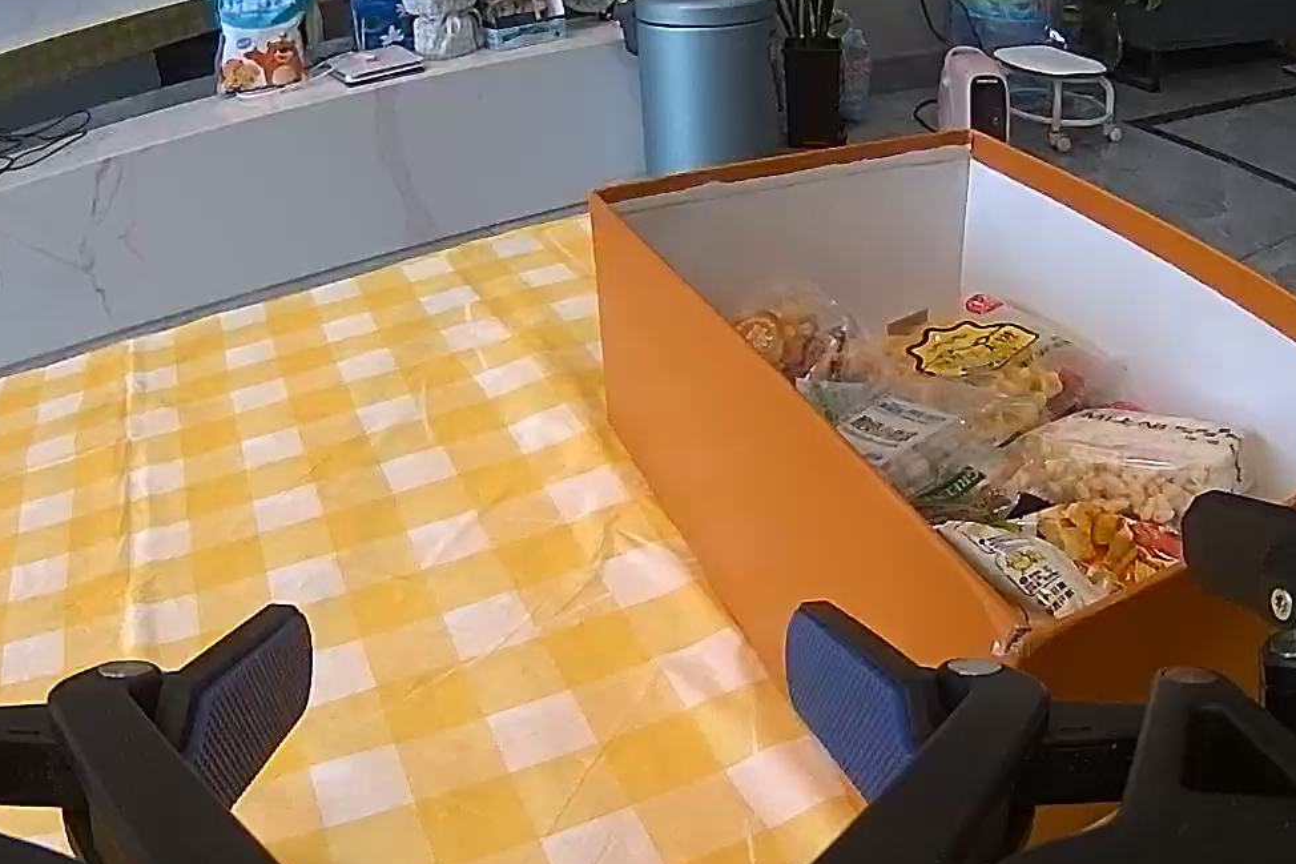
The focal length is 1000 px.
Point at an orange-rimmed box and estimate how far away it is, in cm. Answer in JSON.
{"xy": [900, 225], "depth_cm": 48.3}
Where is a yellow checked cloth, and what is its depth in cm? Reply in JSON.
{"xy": [538, 706], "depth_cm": 33.5}
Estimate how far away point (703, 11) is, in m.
1.555
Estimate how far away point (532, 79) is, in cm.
170.1
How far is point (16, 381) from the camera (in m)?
0.596
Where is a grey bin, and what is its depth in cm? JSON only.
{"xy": [700, 39], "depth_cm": 157.8}
